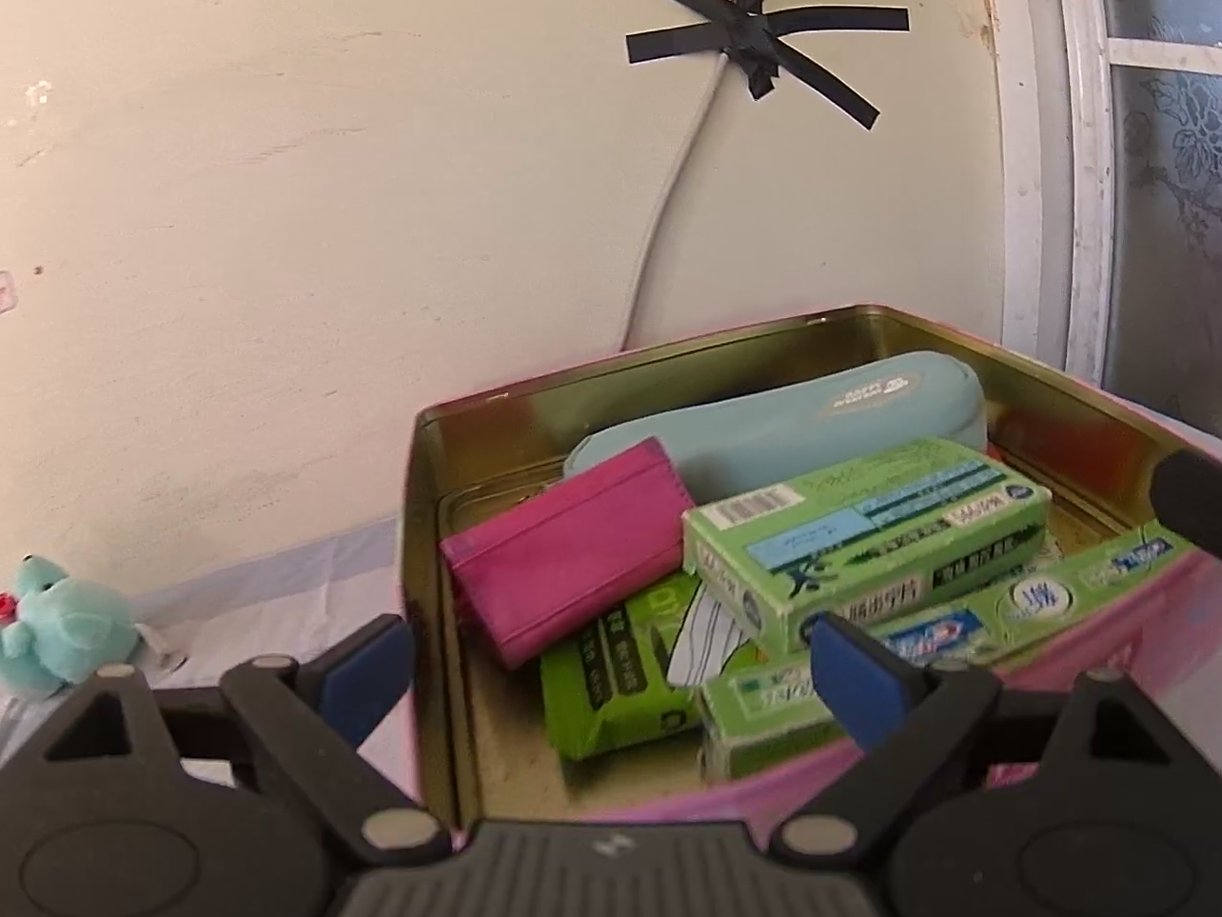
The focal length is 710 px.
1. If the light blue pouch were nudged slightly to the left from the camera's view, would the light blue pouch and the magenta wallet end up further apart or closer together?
closer together
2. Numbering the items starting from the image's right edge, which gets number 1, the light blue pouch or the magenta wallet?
the light blue pouch
